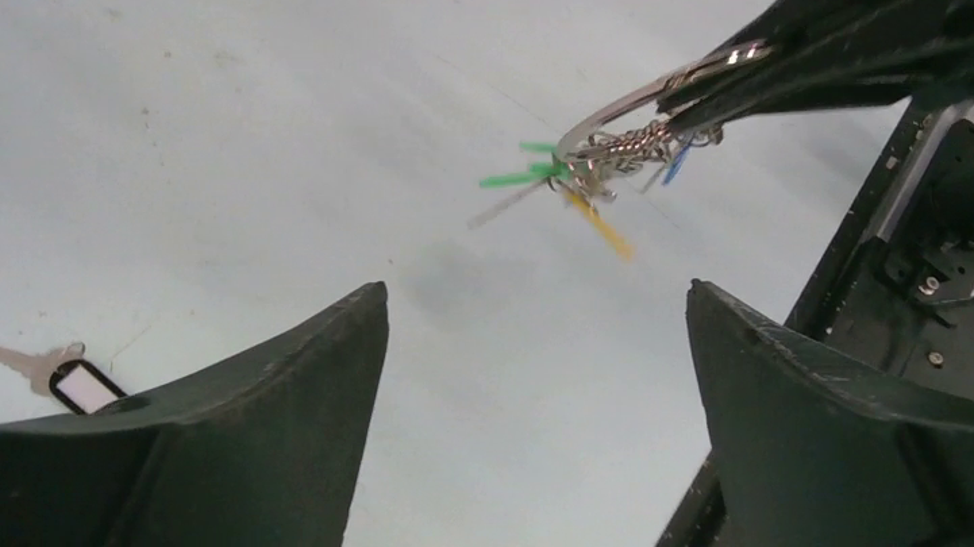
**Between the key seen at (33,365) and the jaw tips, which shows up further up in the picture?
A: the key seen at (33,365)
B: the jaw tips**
B

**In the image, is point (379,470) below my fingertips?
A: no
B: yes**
B

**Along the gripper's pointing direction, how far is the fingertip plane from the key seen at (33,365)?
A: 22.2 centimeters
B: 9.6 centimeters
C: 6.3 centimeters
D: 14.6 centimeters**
C

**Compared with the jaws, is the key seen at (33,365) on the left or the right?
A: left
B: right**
A

